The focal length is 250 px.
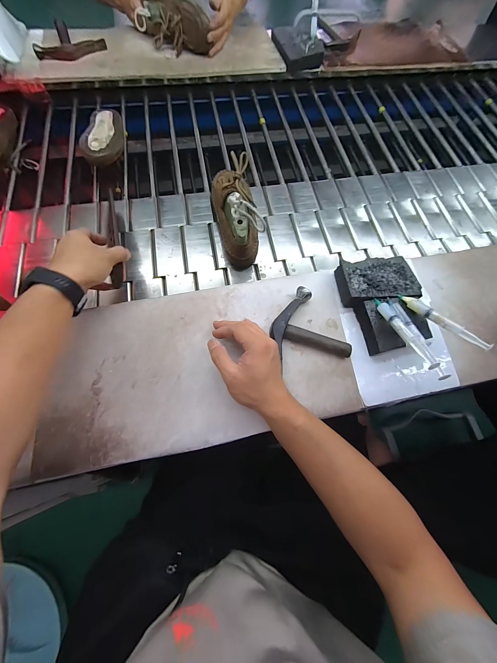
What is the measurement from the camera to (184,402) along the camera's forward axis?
0.39m

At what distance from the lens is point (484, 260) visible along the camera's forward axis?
0.52 meters

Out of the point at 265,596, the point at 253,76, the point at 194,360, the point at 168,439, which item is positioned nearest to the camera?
the point at 265,596

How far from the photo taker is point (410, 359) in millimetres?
429

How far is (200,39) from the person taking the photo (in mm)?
697

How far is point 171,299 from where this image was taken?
44.9 cm

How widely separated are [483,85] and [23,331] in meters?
1.50

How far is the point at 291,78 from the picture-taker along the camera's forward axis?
79.9cm

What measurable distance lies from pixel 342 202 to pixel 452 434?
1.07 m

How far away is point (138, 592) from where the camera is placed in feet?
1.05

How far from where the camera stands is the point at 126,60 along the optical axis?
0.67m

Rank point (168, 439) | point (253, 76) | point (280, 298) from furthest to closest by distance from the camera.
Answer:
point (253, 76) > point (280, 298) > point (168, 439)

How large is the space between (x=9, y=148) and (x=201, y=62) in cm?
55.1

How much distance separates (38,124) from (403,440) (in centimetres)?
168.0

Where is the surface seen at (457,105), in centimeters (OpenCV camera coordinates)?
(69.3, -75.1, 84.1)

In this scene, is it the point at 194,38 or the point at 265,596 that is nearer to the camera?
the point at 265,596

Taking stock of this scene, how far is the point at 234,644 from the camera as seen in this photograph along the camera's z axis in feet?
0.71

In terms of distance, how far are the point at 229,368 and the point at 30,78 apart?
0.96m

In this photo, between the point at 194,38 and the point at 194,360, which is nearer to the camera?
the point at 194,360

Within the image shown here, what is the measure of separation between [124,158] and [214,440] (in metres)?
0.69

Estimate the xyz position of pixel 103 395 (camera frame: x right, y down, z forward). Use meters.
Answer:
(-0.216, 0.095, 0.379)

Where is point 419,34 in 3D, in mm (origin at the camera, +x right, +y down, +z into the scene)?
(577, -1006, 854)

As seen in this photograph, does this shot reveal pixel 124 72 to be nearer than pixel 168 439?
No
